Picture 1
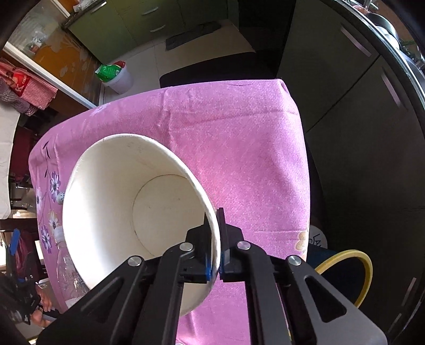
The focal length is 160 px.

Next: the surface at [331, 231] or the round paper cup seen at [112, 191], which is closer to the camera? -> the round paper cup seen at [112, 191]
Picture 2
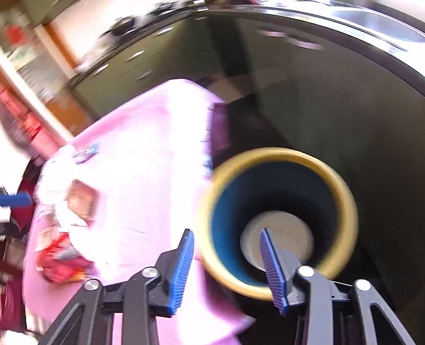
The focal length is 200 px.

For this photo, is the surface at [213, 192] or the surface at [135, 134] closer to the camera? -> the surface at [213, 192]
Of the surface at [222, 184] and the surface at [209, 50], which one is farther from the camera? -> the surface at [209, 50]
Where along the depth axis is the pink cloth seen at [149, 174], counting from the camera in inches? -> 12.7 inches
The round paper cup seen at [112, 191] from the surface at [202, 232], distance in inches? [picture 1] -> 4.2 inches
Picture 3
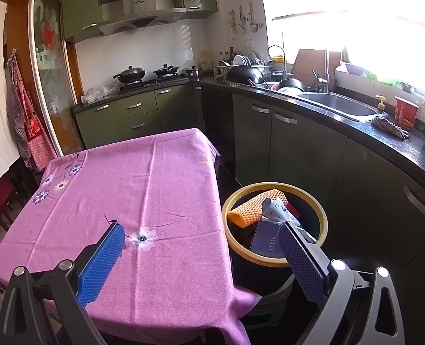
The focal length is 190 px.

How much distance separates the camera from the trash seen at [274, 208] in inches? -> 13.6 inches
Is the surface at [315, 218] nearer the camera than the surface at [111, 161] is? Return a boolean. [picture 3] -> true
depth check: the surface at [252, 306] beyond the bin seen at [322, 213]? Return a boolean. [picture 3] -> false
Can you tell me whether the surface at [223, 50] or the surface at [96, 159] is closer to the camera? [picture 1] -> the surface at [96, 159]
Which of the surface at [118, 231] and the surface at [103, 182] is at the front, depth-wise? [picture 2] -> the surface at [118, 231]
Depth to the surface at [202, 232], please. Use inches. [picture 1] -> 3.6 inches
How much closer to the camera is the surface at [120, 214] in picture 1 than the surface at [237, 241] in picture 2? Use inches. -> 9.0 inches
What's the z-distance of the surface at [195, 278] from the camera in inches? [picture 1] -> 2.5 inches
